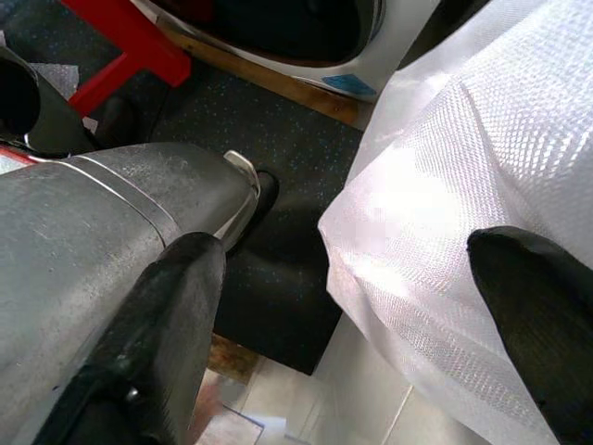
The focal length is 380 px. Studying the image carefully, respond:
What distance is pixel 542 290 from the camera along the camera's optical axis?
0.07 metres

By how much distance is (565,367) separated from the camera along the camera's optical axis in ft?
0.22

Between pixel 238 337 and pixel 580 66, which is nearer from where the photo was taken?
pixel 580 66

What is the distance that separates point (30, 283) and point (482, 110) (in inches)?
5.82

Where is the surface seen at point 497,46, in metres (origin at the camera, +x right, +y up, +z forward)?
(0.057, 0.048, 0.106)

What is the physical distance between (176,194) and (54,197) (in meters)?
0.06

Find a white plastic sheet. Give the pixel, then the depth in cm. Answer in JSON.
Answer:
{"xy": [463, 149], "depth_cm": 11.8}

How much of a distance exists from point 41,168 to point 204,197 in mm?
84

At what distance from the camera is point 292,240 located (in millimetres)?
705

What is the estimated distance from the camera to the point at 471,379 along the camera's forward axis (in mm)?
123

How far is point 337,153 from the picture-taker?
68.4 cm

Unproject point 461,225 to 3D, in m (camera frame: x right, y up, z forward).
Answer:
(0.055, -0.003, 0.124)

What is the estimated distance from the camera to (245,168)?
14.63 inches

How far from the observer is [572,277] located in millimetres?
69

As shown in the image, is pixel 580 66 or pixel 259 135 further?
pixel 259 135

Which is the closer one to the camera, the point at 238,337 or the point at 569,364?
the point at 569,364

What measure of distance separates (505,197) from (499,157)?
1.1 cm

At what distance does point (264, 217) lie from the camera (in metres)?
0.71
